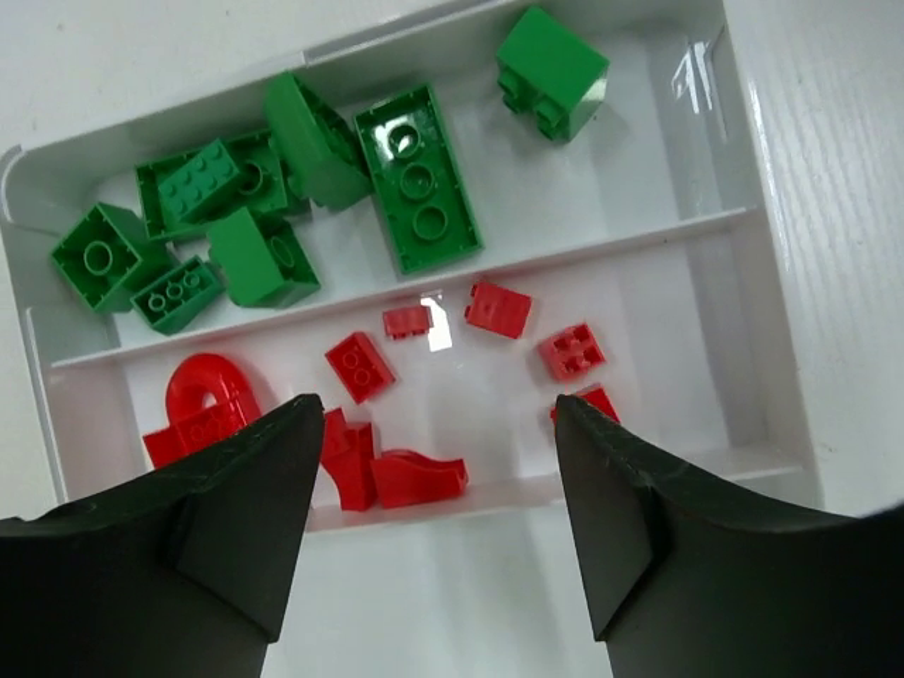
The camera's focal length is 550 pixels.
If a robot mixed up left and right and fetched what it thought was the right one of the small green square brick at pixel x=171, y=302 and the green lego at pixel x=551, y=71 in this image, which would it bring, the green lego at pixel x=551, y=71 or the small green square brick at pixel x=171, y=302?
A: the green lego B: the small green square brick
B
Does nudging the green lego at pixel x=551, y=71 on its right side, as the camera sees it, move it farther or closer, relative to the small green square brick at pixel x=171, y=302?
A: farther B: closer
B
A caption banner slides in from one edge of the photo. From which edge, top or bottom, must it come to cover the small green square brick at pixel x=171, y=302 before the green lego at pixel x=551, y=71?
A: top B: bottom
B
